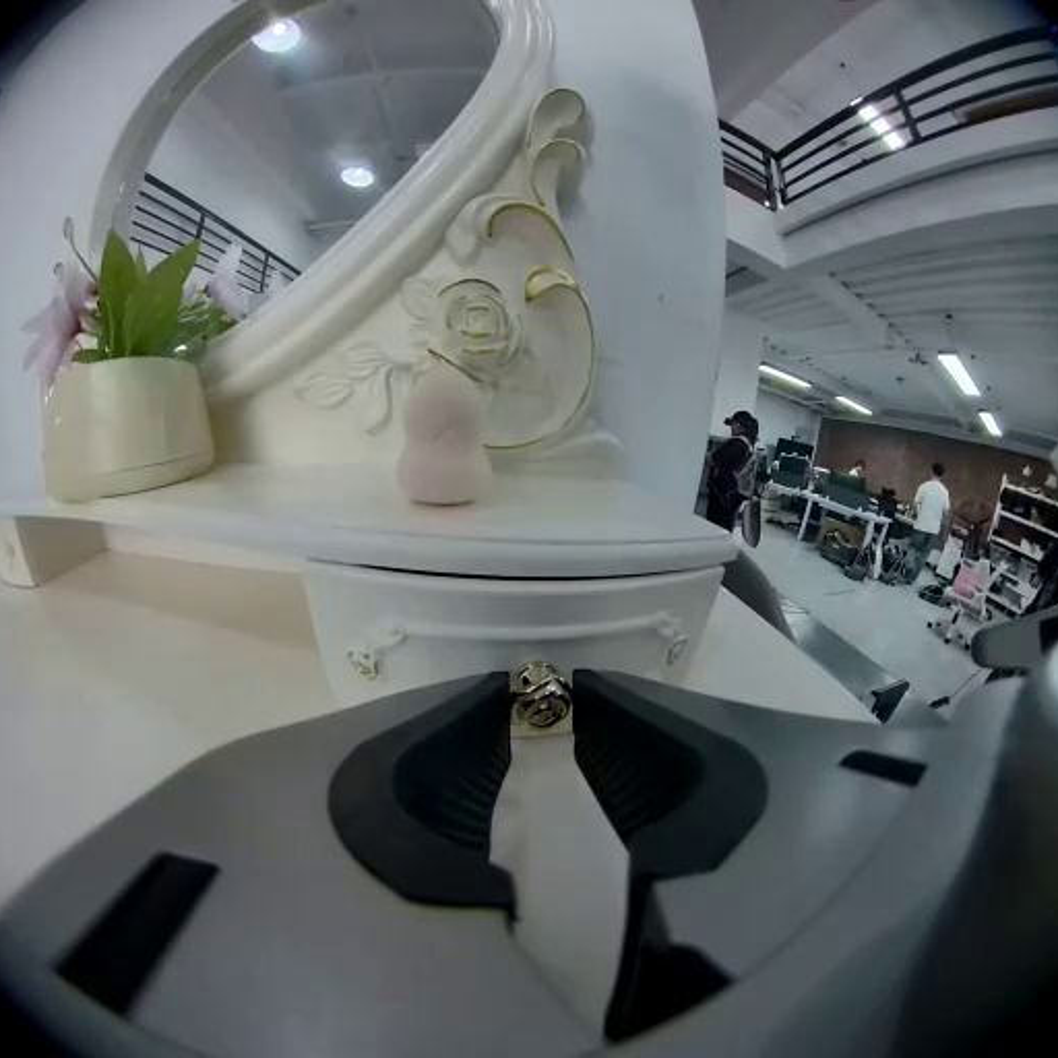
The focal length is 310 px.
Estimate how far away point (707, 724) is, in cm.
6.0
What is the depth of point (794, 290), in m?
1.868
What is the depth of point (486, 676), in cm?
9.6
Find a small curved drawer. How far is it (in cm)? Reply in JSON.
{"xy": [501, 618], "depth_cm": 10.4}
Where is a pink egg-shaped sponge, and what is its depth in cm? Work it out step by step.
Pixel: (441, 445)
Opposite edges: (406, 434), (480, 434)
Size in the image = 480 − 406 = 74 px
Physical size ≈ 3.0 cm
Depth = focal length × physical size / size in the image = 310 × 3.0 / 74 = 12.6 cm
